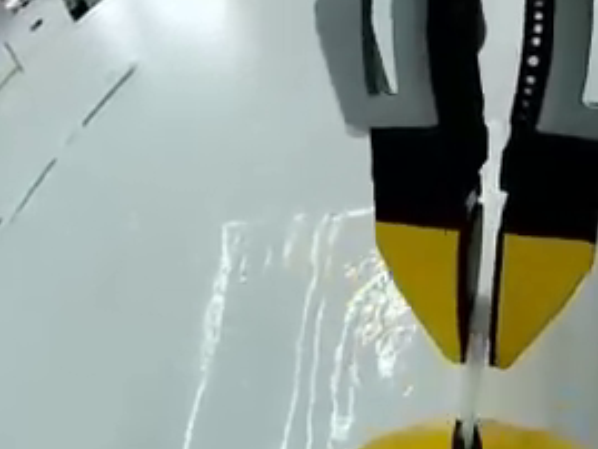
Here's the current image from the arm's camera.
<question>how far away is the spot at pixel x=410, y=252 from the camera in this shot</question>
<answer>~11.5 centimeters.</answer>
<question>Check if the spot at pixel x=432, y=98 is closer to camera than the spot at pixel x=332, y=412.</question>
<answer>Yes.</answer>
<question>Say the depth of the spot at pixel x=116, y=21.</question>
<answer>~83.5 centimeters.</answer>
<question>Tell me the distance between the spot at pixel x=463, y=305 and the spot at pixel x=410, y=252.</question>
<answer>~2.1 centimeters.</answer>
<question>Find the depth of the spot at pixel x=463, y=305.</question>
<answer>~11.6 centimeters.</answer>
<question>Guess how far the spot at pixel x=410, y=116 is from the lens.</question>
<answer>~10.0 centimeters.</answer>
